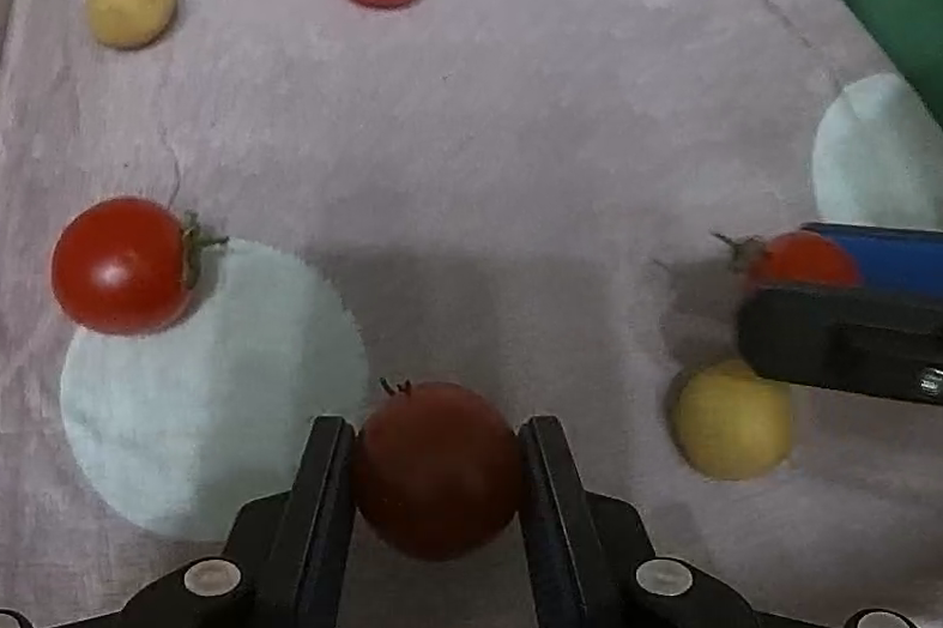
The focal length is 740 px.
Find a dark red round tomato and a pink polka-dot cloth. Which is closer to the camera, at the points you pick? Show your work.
Dark red round tomato: pixel (436, 469), depth ≈ 10.5 cm
Pink polka-dot cloth: pixel (566, 149), depth ≈ 20.4 cm
Depths: 10.5 < 20.4
Answer: dark red round tomato
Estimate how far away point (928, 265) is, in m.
0.128
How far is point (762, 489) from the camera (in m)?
0.150
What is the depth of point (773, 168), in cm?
20.3
